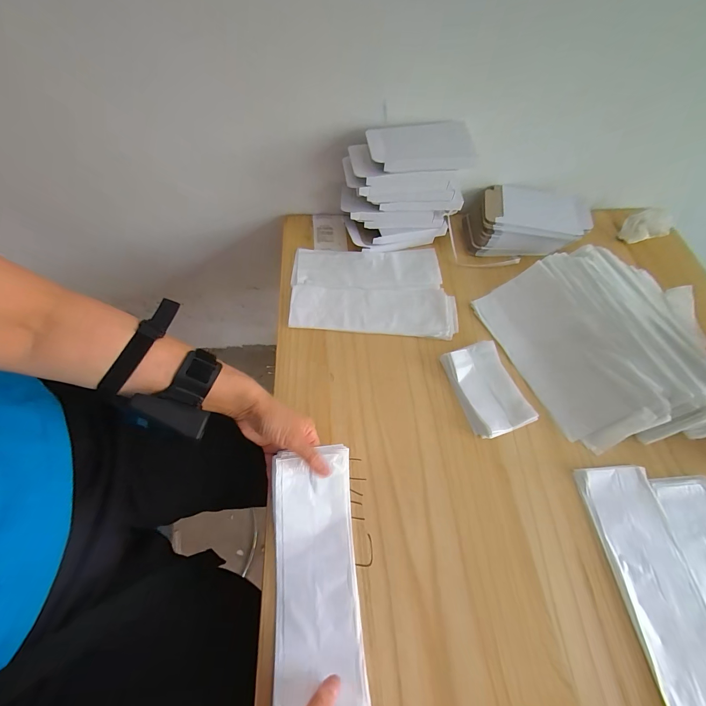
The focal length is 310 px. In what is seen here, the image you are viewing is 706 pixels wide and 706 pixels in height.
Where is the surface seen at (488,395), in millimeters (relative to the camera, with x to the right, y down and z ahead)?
(189, 59, 437)

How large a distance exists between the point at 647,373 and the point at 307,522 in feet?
1.510

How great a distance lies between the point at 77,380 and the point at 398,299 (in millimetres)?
412

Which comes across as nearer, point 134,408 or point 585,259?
point 134,408

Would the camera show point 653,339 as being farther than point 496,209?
No

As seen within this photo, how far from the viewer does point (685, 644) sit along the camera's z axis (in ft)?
1.049

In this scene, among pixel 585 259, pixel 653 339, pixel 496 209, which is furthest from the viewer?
pixel 496 209

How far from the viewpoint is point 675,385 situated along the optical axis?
0.385 m

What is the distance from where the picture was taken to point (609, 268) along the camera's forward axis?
0.481 m

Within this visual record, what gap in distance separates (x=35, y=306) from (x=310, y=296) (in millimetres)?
329

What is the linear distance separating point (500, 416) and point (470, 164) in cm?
35.8

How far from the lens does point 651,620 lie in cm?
33.0

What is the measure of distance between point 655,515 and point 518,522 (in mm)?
165

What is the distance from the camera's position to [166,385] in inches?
12.36

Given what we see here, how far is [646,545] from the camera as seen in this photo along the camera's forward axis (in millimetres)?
361

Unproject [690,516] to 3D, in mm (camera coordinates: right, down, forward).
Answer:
(402, 195, 374)

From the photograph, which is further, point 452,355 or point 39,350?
point 452,355

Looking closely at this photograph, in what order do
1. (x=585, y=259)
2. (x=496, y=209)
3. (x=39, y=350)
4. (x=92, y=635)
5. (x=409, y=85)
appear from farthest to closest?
(x=496, y=209)
(x=585, y=259)
(x=409, y=85)
(x=92, y=635)
(x=39, y=350)

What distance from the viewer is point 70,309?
262 mm

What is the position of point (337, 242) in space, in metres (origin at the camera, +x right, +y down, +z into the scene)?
(-0.029, -0.202, 0.574)

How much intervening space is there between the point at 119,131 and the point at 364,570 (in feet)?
2.200

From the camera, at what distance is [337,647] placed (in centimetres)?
30.7

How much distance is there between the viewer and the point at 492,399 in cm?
43.4
